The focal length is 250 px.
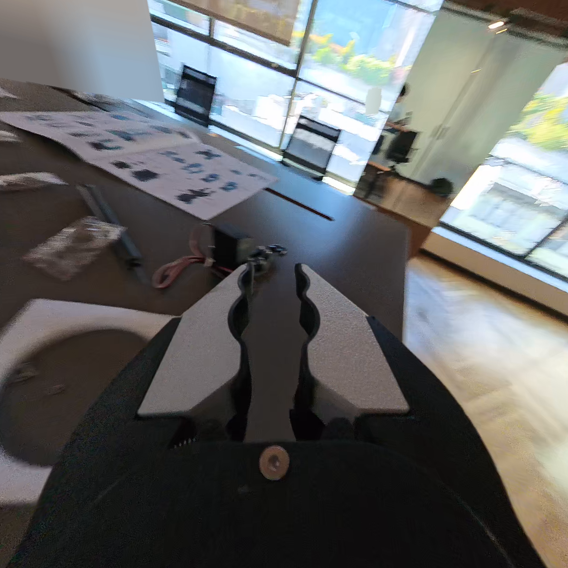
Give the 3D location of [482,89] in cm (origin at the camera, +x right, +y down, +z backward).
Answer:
(186.2, -183.0, -244.5)

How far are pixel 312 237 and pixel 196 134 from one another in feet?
1.524

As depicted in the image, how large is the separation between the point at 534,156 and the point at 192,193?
3638 mm

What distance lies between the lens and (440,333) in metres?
2.110

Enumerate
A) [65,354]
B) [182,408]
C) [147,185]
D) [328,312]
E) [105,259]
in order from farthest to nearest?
1. [147,185]
2. [105,259]
3. [65,354]
4. [328,312]
5. [182,408]

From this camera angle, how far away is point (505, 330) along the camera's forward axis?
2.432 m

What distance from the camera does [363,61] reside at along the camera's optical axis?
9.042 feet

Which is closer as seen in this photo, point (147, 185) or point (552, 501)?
point (147, 185)

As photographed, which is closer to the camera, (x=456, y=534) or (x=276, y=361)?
(x=456, y=534)

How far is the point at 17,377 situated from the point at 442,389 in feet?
0.752

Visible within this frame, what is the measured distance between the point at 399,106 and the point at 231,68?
7.070 feet

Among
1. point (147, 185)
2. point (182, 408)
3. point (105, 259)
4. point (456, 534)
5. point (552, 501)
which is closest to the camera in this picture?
point (456, 534)

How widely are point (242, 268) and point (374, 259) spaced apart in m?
0.341

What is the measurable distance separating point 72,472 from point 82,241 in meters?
0.276

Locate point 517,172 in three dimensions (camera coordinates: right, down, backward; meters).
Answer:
(2.444, -1.168, -2.724)

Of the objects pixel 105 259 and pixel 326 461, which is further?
pixel 105 259

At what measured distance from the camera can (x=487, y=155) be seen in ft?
8.752

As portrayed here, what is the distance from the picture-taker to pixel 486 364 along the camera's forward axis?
6.520 feet

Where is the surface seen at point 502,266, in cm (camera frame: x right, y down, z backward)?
(249.2, -18.9, -294.0)

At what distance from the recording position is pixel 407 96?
8.745 ft

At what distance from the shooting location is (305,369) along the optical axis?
74mm

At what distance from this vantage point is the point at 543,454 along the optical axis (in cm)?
152.0

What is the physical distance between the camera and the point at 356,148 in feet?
10.482
